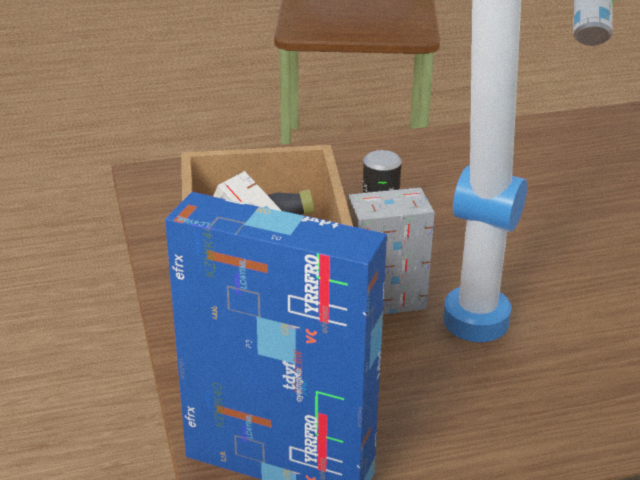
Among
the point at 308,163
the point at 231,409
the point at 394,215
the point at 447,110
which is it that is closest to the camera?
the point at 231,409

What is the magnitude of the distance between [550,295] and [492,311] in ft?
0.424

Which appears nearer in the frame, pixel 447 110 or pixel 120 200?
pixel 120 200

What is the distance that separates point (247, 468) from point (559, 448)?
1.148 feet

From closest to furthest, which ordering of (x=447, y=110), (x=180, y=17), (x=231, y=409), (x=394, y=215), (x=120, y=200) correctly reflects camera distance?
(x=231, y=409)
(x=394, y=215)
(x=120, y=200)
(x=447, y=110)
(x=180, y=17)

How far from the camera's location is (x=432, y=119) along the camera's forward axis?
3359 millimetres

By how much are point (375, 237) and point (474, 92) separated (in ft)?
0.853

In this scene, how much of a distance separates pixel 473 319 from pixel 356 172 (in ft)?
1.476

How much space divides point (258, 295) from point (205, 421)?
197mm

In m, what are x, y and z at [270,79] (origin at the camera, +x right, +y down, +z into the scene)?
(-0.172, -0.556, 3.602)

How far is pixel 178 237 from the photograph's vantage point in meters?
0.982

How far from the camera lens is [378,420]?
1200 millimetres

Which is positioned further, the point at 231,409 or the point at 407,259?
the point at 407,259

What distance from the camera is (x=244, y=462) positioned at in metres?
1.117

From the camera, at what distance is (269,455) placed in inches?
43.17

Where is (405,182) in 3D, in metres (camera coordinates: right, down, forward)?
(0.136, -0.091, 1.653)

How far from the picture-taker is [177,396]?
1232mm

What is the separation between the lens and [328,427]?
3.418ft

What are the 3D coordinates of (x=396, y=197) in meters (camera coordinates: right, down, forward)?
(0.097, -0.054, 1.320)

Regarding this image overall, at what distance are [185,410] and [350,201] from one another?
358 millimetres

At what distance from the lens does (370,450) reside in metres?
1.087

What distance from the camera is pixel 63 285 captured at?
2587mm
